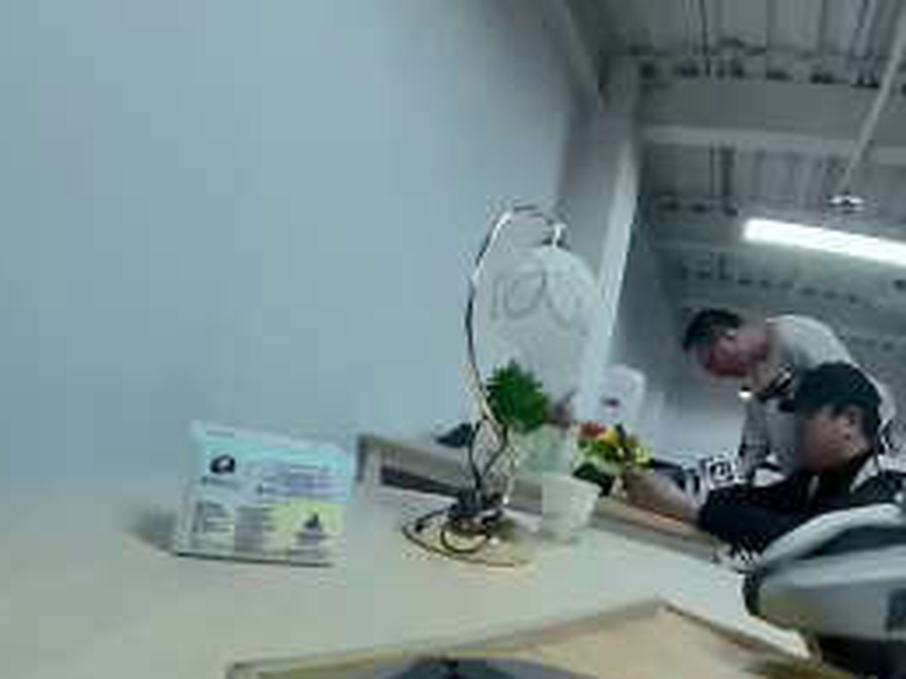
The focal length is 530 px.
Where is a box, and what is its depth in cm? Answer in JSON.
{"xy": [264, 498], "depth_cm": 38.8}
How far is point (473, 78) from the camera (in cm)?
166.2
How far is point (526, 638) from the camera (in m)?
0.190
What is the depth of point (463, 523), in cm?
54.8
